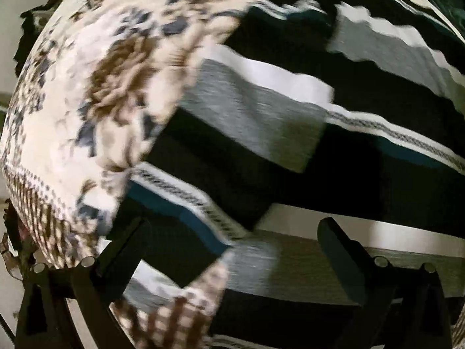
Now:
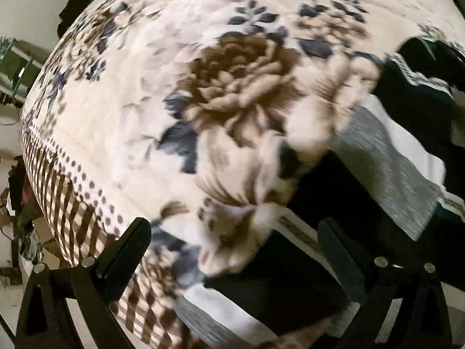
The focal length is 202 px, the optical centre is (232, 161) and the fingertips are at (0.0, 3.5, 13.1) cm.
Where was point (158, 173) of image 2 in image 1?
[78, 163]
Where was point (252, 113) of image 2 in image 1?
[126, 98]
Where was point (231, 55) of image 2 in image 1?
[114, 60]
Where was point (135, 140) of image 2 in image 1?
[64, 145]
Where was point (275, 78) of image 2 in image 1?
[138, 65]
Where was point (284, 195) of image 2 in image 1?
[146, 153]
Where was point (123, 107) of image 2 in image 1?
[56, 123]
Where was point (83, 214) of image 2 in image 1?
[46, 212]
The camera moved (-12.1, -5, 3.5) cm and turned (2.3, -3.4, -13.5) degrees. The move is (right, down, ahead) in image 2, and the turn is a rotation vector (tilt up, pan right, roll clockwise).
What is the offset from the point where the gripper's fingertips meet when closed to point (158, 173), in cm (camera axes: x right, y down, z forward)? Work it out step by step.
Same point in image 1: (78, 163)
Lens distortion: too large to triangulate
Depth by eye ≈ 20.1 cm
Right of the camera ≈ -7.6 cm
Down from the camera ≈ 1.3 cm
From the fingertips = (right, down, depth) - fingertips = (-7.6, 1.3, 20.1) - (0.0, 3.5, 13.1) = (-7.6, -2.2, 7.0) cm
Between the fingers? no
